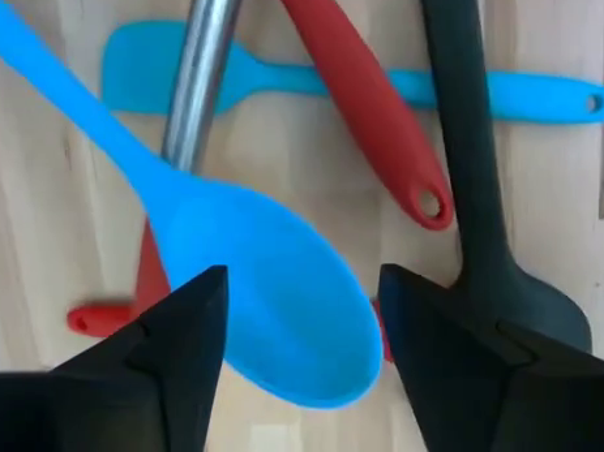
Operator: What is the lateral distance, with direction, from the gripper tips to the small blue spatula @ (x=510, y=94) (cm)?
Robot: right by 7.9
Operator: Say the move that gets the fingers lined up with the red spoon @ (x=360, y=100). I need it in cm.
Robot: right by 2.2, then up by 4.0
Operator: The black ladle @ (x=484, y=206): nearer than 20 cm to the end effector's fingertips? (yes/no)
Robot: yes
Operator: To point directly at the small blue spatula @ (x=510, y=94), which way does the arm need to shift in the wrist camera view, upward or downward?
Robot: up
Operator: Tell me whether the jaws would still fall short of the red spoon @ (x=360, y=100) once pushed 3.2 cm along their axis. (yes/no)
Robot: yes
